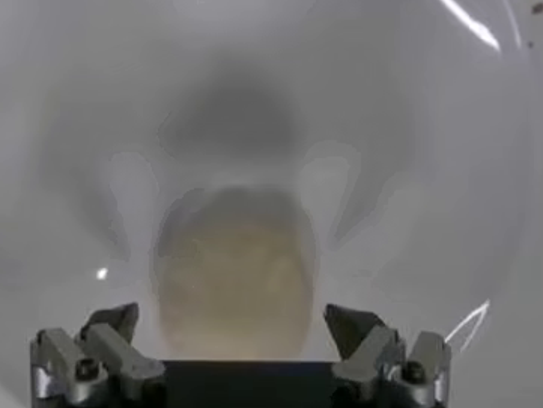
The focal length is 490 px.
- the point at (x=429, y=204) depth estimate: 284 mm
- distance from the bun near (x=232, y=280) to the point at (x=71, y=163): 105 mm
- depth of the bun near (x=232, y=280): 266 mm
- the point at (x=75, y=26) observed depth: 233 mm
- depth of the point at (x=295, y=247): 271 mm
